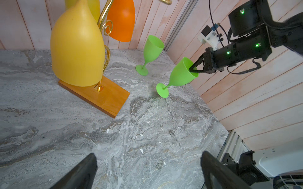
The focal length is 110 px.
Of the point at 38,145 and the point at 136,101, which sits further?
the point at 136,101

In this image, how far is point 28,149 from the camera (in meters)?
0.25

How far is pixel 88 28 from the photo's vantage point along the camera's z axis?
0.14 m

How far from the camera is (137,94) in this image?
47.6 centimetres

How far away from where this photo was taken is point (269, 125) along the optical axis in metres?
0.56

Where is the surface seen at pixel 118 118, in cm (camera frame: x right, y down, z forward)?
(-10.8, 7.3, 38.1)

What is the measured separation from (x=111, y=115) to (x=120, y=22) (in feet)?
0.85

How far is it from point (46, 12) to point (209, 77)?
0.82 m

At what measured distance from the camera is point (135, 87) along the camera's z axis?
0.49m

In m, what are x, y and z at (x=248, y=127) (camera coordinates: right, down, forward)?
(0.584, 0.169, 0.618)

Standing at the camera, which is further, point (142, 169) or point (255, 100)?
point (255, 100)

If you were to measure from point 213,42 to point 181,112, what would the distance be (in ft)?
1.02

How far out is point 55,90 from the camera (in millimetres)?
337

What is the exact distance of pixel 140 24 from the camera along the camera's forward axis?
583mm

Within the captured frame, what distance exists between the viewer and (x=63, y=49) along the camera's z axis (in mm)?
150

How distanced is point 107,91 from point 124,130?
147 mm

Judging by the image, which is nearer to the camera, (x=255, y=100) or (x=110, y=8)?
(x=110, y=8)

